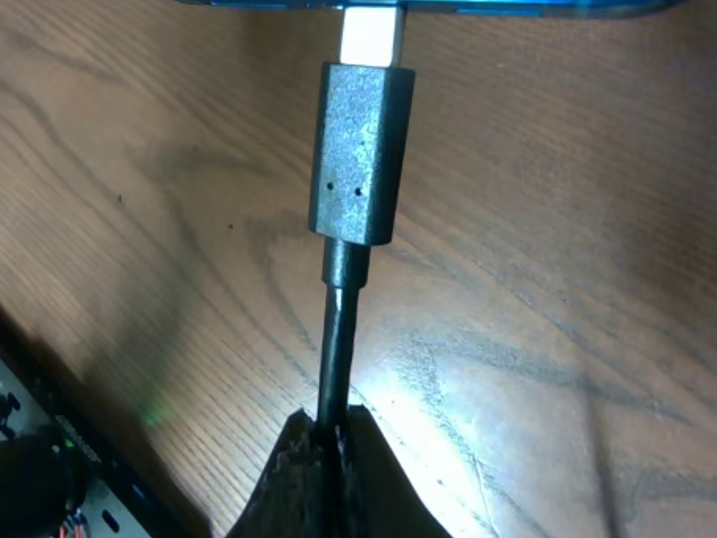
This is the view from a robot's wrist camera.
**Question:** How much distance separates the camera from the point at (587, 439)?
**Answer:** around 22.0 centimetres

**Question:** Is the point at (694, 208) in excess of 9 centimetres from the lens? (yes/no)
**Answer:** yes

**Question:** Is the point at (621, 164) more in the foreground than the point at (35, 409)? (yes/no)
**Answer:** yes

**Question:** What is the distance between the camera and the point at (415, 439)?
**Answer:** around 24.6 centimetres

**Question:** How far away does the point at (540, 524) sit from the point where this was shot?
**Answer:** around 22.4 centimetres

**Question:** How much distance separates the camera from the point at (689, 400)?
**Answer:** around 20.8 centimetres

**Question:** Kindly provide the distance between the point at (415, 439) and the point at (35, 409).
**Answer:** around 24.0 centimetres

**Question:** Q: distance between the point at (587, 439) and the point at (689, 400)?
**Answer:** around 4.1 centimetres

